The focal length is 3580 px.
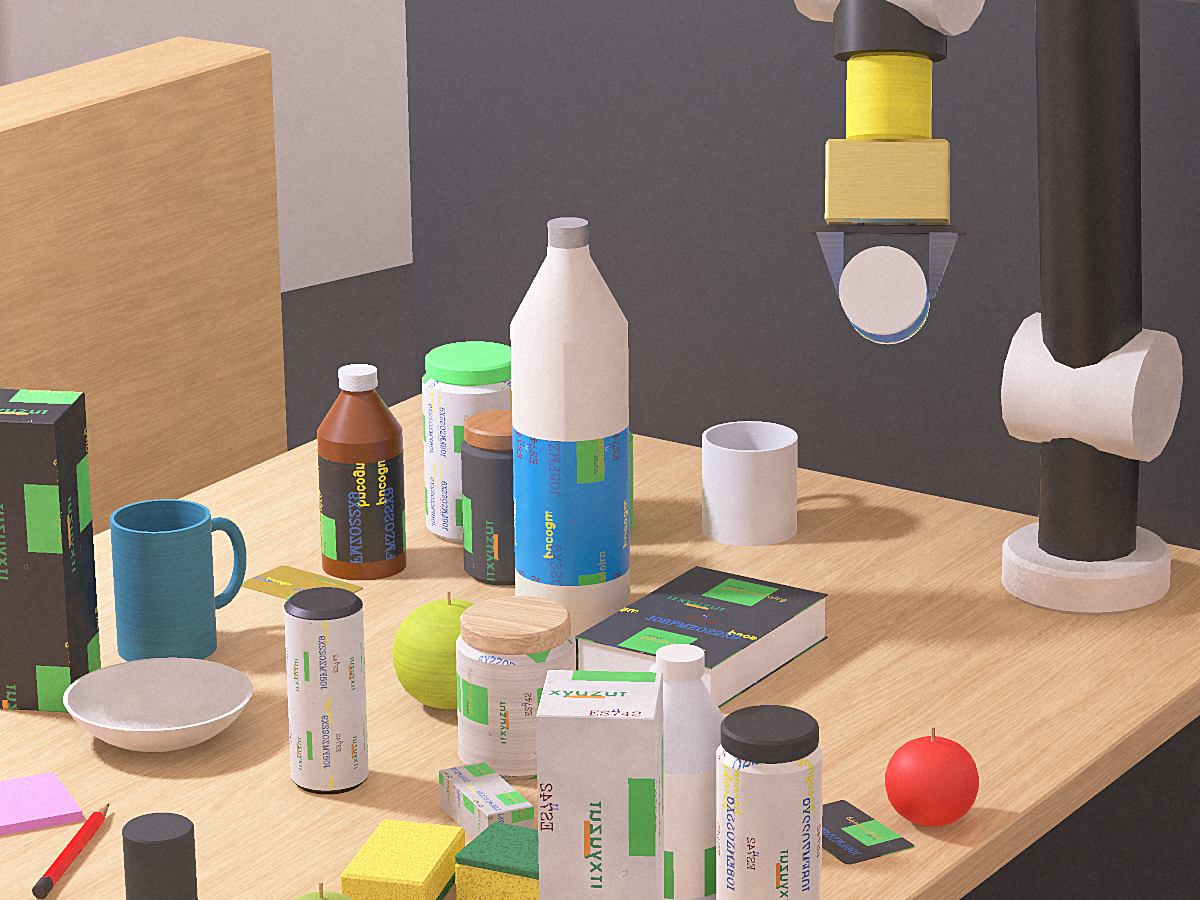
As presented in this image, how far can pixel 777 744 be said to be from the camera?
85.07 inches

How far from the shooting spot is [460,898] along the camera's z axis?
2266 millimetres

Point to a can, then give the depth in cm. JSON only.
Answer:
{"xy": [326, 690], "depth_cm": 240.6}

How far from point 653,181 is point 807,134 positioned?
0.165 metres

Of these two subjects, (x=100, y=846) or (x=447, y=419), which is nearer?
(x=100, y=846)

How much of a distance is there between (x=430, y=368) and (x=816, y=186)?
1.209 ft

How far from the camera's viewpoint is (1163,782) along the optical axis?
2944mm

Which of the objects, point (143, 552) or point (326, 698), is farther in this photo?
point (143, 552)

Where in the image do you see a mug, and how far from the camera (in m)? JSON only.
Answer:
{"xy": [749, 483], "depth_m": 2.867}

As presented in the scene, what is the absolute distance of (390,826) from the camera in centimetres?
231.7

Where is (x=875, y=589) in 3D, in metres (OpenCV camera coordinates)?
(0.215, 0.109, 2.790)

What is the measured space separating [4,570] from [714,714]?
1.952 ft

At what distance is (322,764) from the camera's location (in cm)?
242.4

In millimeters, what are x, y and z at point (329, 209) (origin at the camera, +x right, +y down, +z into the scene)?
(-487, -433, 6445)

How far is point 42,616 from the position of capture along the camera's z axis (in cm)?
255.3

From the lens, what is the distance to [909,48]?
2.369m

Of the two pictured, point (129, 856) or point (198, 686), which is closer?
point (129, 856)

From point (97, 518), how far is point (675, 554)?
1166mm

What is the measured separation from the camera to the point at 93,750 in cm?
251.0
